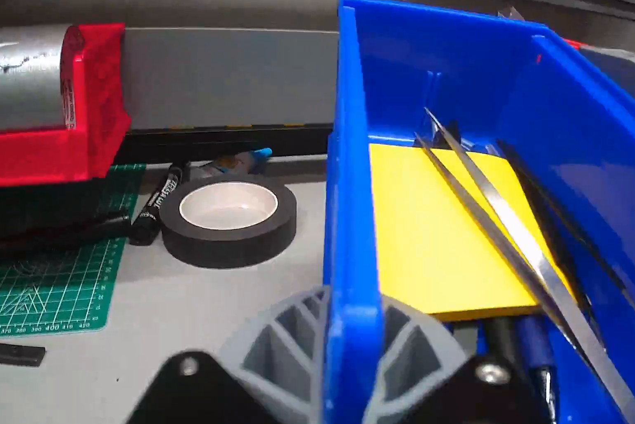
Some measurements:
If the arm was aimed at the yellow notepad but stopped at the black tape roll @ [198, 244], on which side of its target did it miss, right or left?
Answer: left
Reading the image from its top edge downward, does the grey tape roll @ [18, 65] come after the yellow notepad?
Answer: no
After img = np.flipud(img), which side of the yellow notepad is the black tape roll @ [198, 244] on, right or left?
Answer: left
Which side edge of the image is the grey tape roll @ [18, 65] not close to, left or right?
Answer: right
With x increasing rightward, is the step dx from the grey tape roll @ [18, 65] to the image centre positive?
Answer: yes
Suppose the black tape roll @ [198, 244] and the yellow notepad traded spots. Would the black tape roll @ [198, 244] then be nearer the camera than the yellow notepad?
Answer: yes
